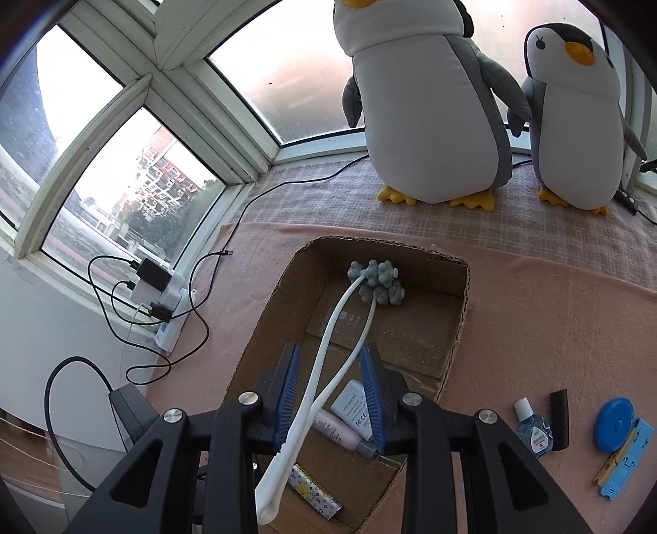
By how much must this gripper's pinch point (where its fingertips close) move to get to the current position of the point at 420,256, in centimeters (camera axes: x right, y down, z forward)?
(7.1, -6.0, 6.5)

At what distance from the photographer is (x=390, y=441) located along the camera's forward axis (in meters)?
0.064

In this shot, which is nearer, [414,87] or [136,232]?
[414,87]

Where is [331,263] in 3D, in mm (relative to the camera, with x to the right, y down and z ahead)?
(2, -25, 287)

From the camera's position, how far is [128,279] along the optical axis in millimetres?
365

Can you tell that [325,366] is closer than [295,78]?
Yes

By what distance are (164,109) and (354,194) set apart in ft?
1.416

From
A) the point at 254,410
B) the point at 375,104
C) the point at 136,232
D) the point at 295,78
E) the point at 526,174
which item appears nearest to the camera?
the point at 254,410

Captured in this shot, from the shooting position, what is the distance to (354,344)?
24.3 cm

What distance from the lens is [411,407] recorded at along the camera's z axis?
7.3 centimetres

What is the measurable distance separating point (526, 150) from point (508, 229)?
14.7cm

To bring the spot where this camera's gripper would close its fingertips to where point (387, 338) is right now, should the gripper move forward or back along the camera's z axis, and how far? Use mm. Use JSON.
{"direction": "forward", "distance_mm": 100}

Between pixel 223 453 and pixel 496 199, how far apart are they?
1.080 ft

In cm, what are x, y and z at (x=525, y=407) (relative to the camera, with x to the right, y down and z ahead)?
(15.4, 9.6, 13.8)

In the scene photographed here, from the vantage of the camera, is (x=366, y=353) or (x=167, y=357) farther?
(x=167, y=357)

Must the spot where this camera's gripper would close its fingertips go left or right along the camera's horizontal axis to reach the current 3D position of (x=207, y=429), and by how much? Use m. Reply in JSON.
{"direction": "left", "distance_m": 0.040}

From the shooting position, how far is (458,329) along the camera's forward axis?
146mm

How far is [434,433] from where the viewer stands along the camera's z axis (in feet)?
0.197

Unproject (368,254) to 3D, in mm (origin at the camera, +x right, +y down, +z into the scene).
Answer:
(36, -29, 234)

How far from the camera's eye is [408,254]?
0.662 feet

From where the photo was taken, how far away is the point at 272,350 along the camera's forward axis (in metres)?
0.250

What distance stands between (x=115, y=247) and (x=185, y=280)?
17.2cm

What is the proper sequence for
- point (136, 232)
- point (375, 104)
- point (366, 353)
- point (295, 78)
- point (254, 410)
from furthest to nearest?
1. point (136, 232)
2. point (295, 78)
3. point (375, 104)
4. point (366, 353)
5. point (254, 410)

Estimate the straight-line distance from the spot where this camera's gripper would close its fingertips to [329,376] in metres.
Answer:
0.124

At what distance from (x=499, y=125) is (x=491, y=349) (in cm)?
21.9

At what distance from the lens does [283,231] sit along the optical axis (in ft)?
1.274

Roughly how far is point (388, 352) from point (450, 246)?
12.8 cm
